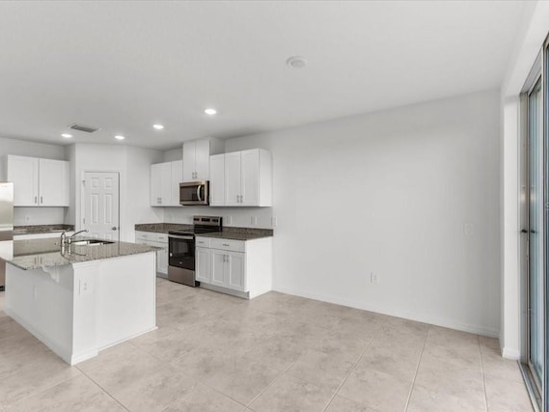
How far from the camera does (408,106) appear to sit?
3275 mm

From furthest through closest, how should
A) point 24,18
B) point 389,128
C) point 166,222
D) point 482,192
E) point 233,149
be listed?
point 166,222
point 233,149
point 389,128
point 482,192
point 24,18

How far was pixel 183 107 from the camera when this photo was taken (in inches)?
136

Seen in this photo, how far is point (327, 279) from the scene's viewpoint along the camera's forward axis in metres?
3.90

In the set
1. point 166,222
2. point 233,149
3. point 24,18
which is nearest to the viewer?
point 24,18

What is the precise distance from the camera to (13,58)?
7.67 feet

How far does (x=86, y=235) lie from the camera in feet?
17.9

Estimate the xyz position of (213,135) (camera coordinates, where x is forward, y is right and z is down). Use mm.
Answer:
(4794, -995, -1162)

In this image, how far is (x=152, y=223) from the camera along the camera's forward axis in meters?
6.05

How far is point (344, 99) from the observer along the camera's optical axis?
10.3 ft

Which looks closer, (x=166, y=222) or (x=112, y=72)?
(x=112, y=72)

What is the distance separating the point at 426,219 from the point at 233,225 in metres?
3.00

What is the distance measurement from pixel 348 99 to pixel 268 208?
205 cm

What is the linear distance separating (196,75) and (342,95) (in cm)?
147

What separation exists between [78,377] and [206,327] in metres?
1.16

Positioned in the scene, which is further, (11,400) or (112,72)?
(112,72)

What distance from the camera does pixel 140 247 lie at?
3198 mm

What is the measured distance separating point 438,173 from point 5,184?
6.13 m

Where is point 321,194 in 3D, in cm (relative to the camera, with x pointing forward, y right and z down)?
(396, 66, -16)

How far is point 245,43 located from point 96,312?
8.49 feet

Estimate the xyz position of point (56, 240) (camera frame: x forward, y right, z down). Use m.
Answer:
(3.81, -2.80, 0.45)

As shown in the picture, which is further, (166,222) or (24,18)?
(166,222)

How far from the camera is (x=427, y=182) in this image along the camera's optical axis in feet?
10.4
